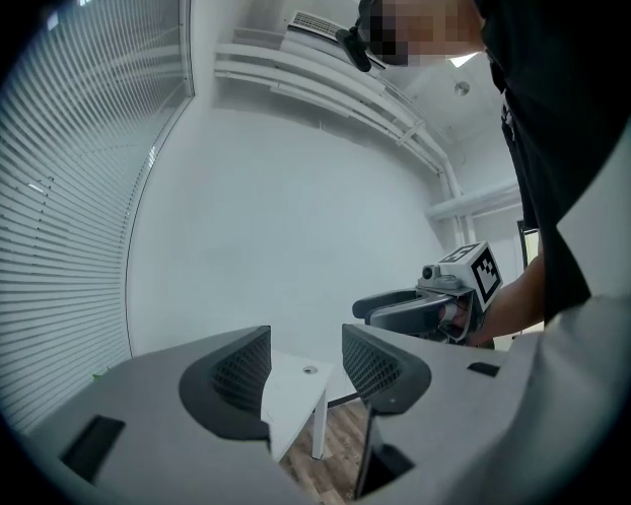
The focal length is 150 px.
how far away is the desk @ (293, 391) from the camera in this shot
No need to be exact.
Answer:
0.4 m
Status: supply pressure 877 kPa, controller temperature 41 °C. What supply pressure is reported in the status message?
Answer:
The reported supply pressure is 877 kPa.
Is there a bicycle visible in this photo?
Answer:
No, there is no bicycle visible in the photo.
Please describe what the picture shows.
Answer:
The picture shows a fisheye view past two dark-padded gripper jaws into a white room, with window blinds on the left and a person in dark clothing on the right holding a device that bears a black-and-white marker.
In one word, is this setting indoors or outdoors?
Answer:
Indoors
